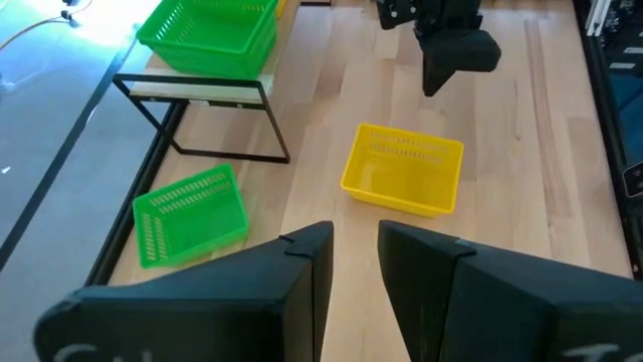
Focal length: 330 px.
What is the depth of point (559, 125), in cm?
53.2
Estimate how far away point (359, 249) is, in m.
0.471
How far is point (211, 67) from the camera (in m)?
0.402
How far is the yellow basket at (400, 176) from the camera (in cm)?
49.9
